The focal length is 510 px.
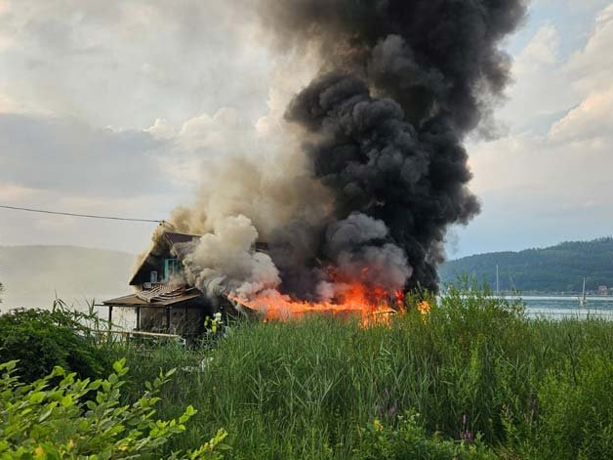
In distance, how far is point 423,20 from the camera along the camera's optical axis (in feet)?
123

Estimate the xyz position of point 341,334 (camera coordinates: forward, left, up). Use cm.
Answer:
(785, -54, -162)

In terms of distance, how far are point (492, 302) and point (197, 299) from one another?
20382mm

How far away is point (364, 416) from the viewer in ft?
17.4

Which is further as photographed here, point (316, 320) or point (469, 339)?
point (316, 320)

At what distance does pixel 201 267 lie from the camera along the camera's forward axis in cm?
2610

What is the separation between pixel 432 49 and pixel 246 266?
884 inches

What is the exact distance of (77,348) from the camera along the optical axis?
21.4ft

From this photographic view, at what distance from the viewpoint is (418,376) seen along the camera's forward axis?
6095 millimetres

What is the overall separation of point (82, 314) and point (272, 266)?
21145 millimetres

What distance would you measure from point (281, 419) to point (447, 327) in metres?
2.69

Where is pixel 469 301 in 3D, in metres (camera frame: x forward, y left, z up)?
(6.99, -2.24, -0.98)

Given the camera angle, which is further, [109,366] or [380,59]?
[380,59]

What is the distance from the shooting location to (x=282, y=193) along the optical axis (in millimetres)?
37879

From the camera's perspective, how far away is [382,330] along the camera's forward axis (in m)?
7.78

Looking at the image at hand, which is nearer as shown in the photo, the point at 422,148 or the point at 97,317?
the point at 97,317

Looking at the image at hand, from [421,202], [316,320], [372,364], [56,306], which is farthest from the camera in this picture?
[421,202]

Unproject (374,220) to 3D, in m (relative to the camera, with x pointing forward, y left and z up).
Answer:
(31.27, -4.19, 0.60)

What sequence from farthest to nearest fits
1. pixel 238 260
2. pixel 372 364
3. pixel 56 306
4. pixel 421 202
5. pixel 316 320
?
pixel 421 202 > pixel 238 260 > pixel 316 320 > pixel 56 306 > pixel 372 364

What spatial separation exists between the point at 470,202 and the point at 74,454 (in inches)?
1521

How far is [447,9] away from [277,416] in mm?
36956

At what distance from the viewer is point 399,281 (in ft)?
99.4

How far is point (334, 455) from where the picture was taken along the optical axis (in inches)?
189
